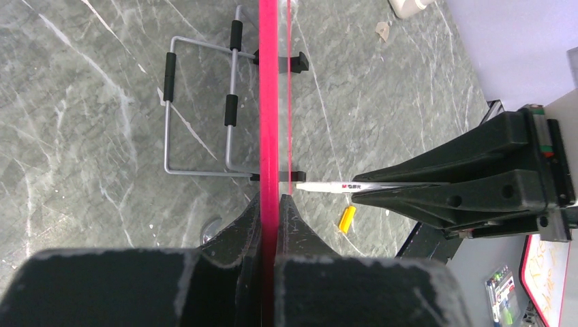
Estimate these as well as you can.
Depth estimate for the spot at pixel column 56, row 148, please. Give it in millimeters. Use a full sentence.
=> Along the camera's viewing axis, the spot at pixel column 56, row 148 is 268 mm out.
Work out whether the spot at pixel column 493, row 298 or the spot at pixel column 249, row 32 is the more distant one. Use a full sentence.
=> Of the spot at pixel column 493, row 298 and the spot at pixel column 249, row 32, the more remote from the camera is the spot at pixel column 493, row 298.
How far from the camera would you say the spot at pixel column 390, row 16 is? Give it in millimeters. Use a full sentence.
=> In camera coordinates, the spot at pixel column 390, row 16 has a depth of 519 mm.
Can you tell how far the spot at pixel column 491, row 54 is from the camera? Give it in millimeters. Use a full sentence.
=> The range from the camera to the spot at pixel column 491, row 54 is 659 mm.
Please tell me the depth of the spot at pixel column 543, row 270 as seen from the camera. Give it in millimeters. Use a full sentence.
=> The image puts the spot at pixel column 543, row 270 at a depth of 790 mm.
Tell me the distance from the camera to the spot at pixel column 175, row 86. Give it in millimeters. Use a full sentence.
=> From the lens, the spot at pixel column 175, row 86 is about 325 mm away.
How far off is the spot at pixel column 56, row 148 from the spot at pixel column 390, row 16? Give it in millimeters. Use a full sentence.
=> The direct distance between the spot at pixel column 390, row 16 and the spot at pixel column 56, row 148 works out to 530 mm.
